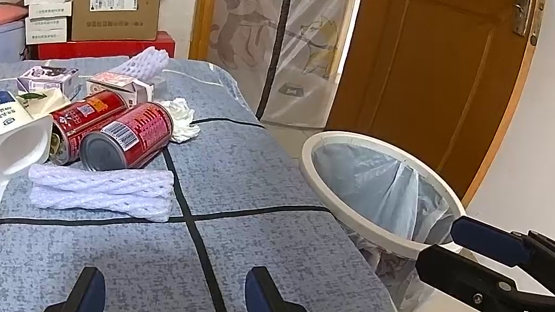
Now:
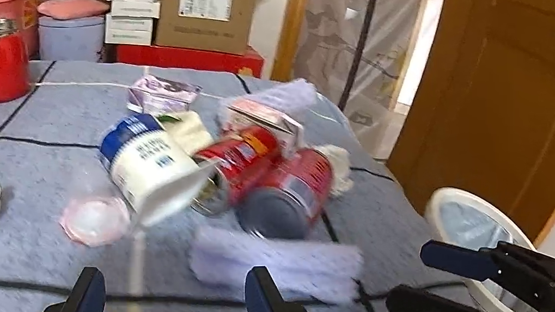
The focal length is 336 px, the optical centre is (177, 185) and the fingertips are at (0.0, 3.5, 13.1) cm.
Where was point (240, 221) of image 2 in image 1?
[84, 164]
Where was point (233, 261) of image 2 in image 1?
[55, 188]
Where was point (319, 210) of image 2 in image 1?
[158, 152]
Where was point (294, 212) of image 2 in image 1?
[113, 148]
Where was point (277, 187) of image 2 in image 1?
[98, 131]
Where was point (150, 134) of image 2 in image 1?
[2, 105]
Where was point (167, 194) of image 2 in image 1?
[19, 148]
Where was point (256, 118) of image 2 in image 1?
[107, 85]
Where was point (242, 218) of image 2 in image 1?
[85, 162]
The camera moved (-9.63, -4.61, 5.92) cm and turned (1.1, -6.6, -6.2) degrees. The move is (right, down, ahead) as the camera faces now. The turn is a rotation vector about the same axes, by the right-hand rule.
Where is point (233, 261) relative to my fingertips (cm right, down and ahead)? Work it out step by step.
Match in image 1: (55, 188)
Lens distortion: small
Without the rotation = (55, 188) rotated by (-1.1, 6.6, 6.2) degrees = (97, 184)
Shift in x = 97 − 233 = -136 px
Pixels from centre = 97 − 177 = -80 px
Depth = (focal length × move right − pixels from centre × move ahead) / shift = (336 × (-9.63) − (-80) × 5.92) / (-136) = (-3235.68 − (-473.6)) / (-136) = -2762.08 / (-136) = 20.3 cm
Right of the camera = (x − centre x) × depth / focal length = (233 − 177) × 20.3 / 336 = 3.4 cm
Down from the camera = (y − centre y) × depth / focal length = (261 − 185) × 20.3 / 336 = 4.6 cm
Offset = (right, down, depth) − fingertips = (3.4, 4.6, 20.3) − (0.0, 3.5, 13.1) = (3.4, 1.1, 7.2) cm
Would closing now pinch that exact spot? no
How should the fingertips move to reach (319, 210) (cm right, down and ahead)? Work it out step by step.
Match in image 1: (158, 152)
Lens distortion: too large to triangulate
Estimated depth ≈ 22.9 cm
Right of the camera ≈ 10.4 cm
Down from the camera ≈ 1.8 cm
Offset = (right, down, depth) − fingertips = (10.4, 1.8, 22.9) − (0.0, 3.5, 13.1) = (10.4, -1.7, 9.8) cm
Would closing now pinch that exact spot? no
